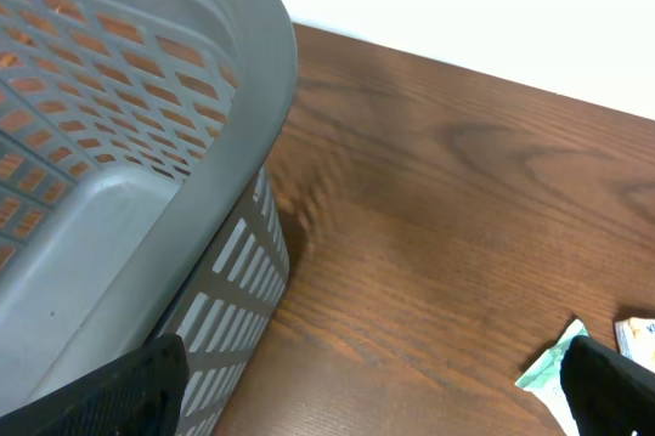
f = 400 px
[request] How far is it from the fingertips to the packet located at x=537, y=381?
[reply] 32.0 centimetres.
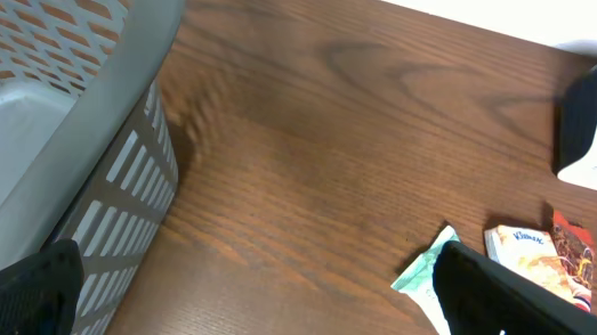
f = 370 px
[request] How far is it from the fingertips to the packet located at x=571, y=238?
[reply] 39.8 centimetres.
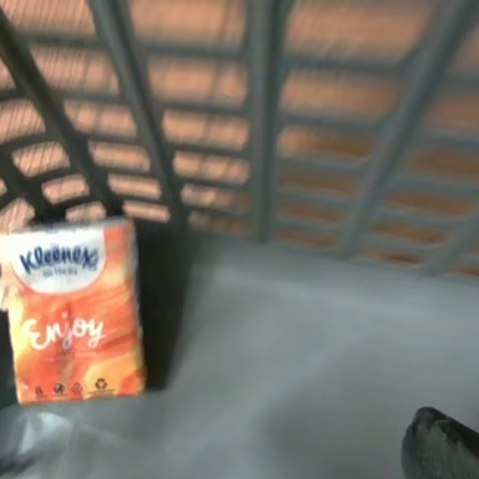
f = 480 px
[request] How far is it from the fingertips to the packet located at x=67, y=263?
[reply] 11.4 centimetres.
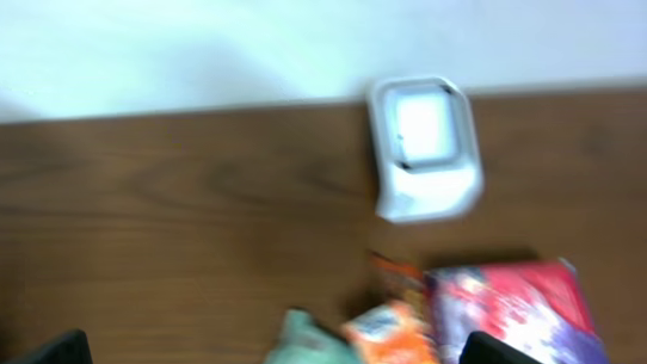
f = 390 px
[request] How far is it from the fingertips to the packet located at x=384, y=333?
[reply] 24.0 centimetres.
